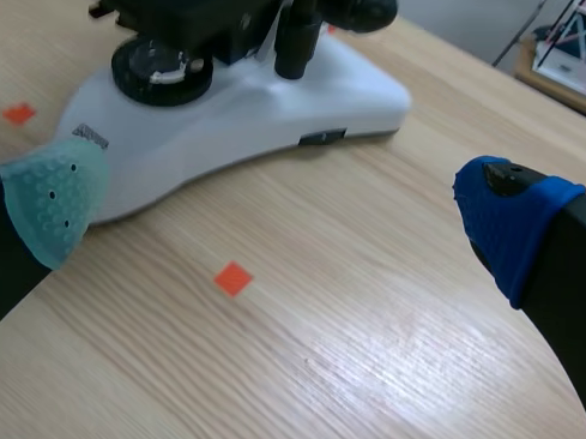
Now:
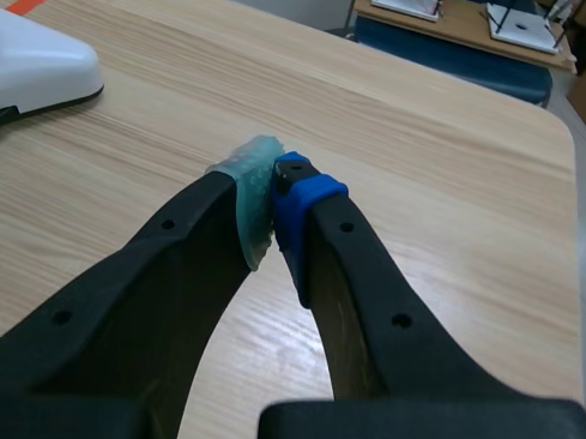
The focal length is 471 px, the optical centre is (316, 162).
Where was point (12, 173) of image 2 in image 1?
[337, 186]
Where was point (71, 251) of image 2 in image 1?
[395, 267]
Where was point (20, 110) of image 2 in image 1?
[346, 133]
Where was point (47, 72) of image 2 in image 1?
[377, 106]
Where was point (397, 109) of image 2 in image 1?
out of view
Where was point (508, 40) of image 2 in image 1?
out of view
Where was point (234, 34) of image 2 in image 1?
[489, 95]
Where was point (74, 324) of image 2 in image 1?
on the gripper
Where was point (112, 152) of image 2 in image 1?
[411, 185]
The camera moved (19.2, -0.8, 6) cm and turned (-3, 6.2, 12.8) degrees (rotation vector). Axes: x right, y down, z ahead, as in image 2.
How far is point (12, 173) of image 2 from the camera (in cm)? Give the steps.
In image 1: (337, 186)
Lens distortion: small
Corrected for the turn = (337, 186) rotated by (3, -6.2, -12.8) degrees = (288, 162)
Shift in x = 288 - 12 = 276 px
Pixels from centre = 288 - 316 = -28 px
Depth = (focal length * move right - pixels from centre * move ahead) / shift = (471 * 19.2 - (-28) * 6) / 276 = (9043.2 - (-168)) / 276 = 9211.2 / 276 = 33.4 cm
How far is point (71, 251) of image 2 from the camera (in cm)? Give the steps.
In image 1: (395, 267)
Lens distortion: small
Corrected for the turn = (395, 267) rotated by (3, -6.2, -12.8) degrees = (361, 226)
Shift in x = 361 - 71 = 290 px
Pixels from centre = 361 - 316 = 45 px
Depth = (focal length * move right - pixels from centre * move ahead) / shift = (471 * 19.2 - 45 * 6) / 290 = (9043.2 - 270) / 290 = 8773.2 / 290 = 30.3 cm
